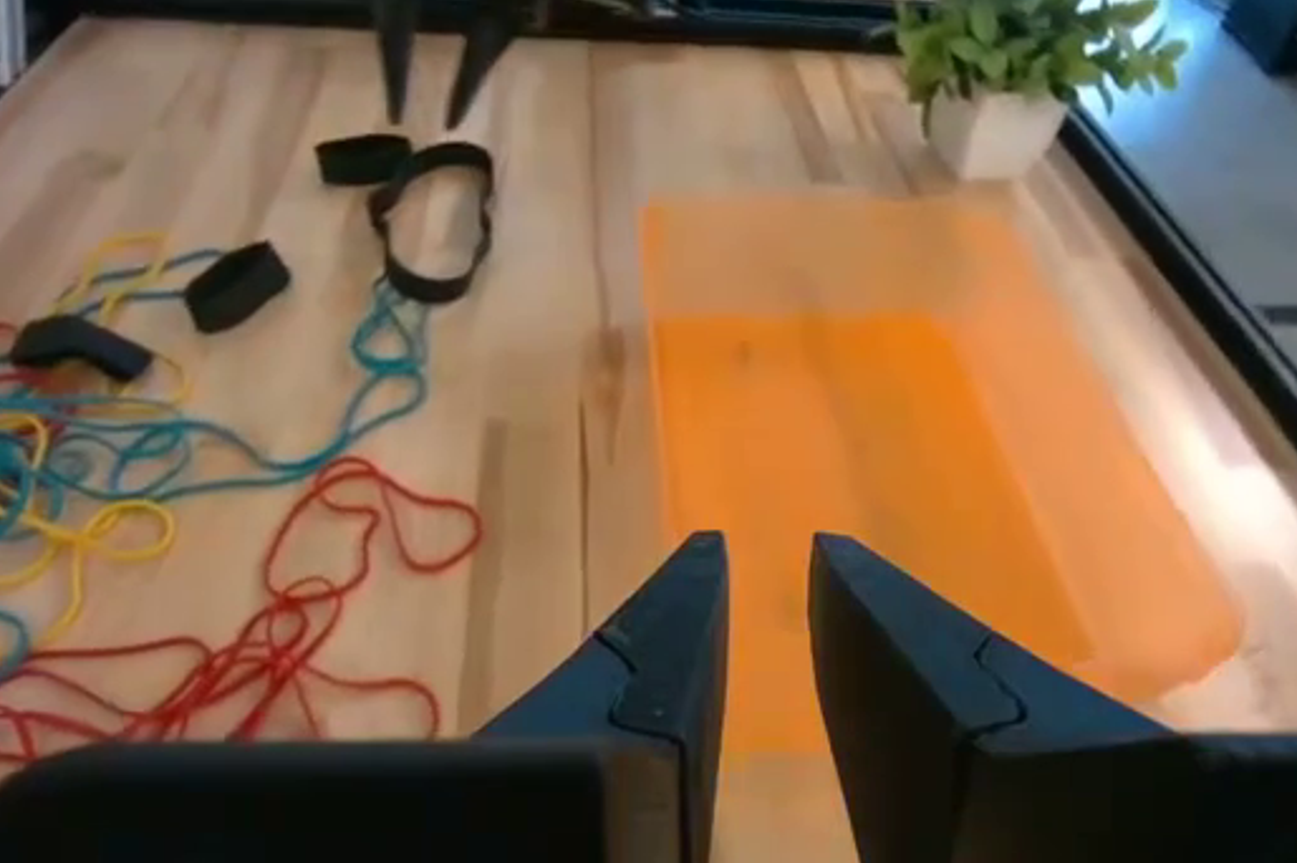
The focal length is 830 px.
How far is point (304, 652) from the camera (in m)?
0.296
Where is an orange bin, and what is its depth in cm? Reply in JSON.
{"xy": [886, 405], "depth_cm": 40.8}
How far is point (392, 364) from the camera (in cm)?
39.2
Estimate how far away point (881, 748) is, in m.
0.079
